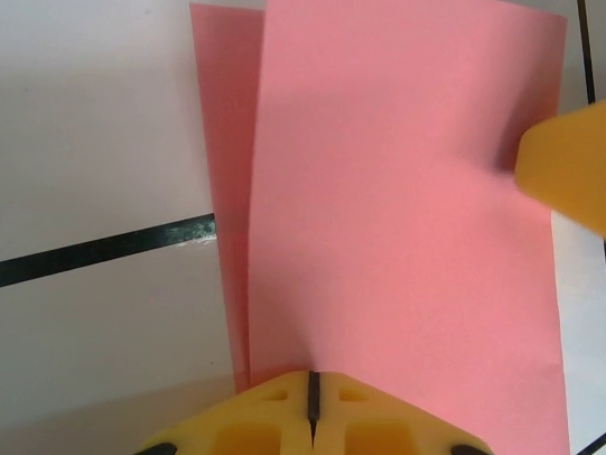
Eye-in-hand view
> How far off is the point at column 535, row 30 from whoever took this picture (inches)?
4.5 in.
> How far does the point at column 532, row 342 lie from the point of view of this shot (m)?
0.126 m.
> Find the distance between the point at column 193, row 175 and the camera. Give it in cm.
8.3 cm.
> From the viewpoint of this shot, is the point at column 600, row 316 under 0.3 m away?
Yes.
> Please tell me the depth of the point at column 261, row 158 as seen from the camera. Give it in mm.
88 mm.
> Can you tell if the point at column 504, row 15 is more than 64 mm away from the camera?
Yes.
